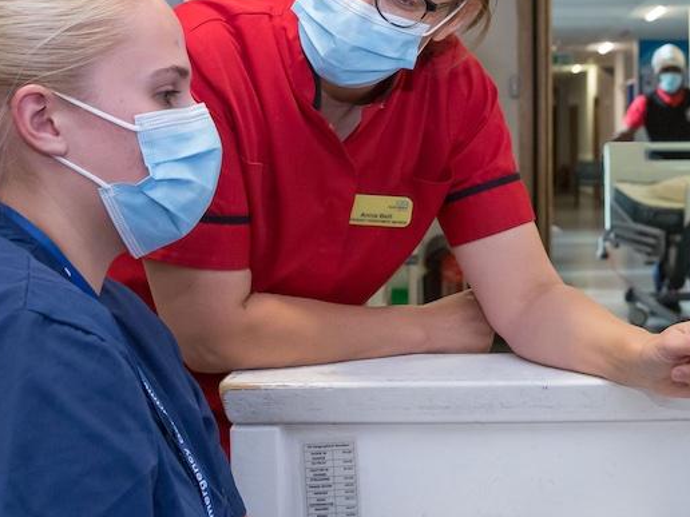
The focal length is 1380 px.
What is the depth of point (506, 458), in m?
1.268
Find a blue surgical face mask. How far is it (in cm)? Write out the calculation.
Pixel: (355, 38)
Opposite edges: (292, 11), (416, 58)
Size in the image = √((416 - 292)² + (58 - 11)²) = 133 px
Real size ≈ 13.5 cm
Distance from the camera = focal length × real size / size in the image = 1380 × 13.5 / 133 = 140.1 cm
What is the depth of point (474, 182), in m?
1.473
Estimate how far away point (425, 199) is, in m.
1.493
